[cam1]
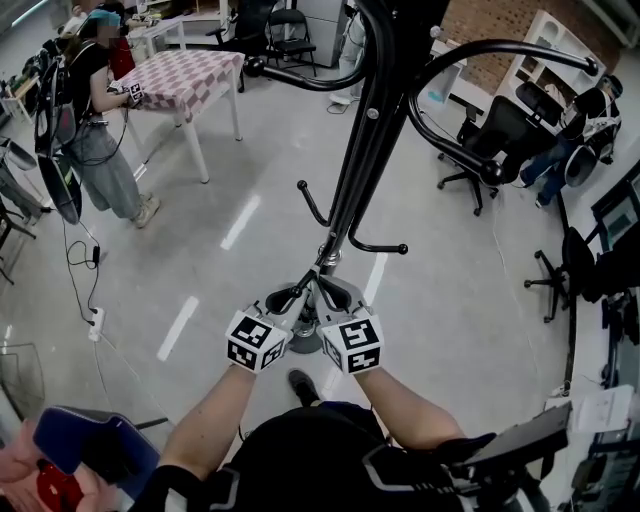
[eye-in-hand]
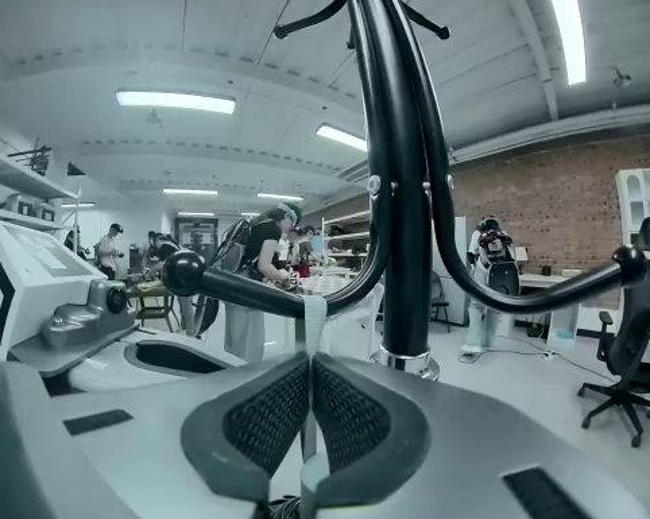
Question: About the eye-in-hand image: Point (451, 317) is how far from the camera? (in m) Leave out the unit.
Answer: 2.63

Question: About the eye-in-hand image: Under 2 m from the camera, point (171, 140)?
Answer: No

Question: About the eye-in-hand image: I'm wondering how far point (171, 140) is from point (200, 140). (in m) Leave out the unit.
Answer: 0.48

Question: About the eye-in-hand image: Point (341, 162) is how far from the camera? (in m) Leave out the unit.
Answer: 3.91

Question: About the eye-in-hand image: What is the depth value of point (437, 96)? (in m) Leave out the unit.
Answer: 1.86

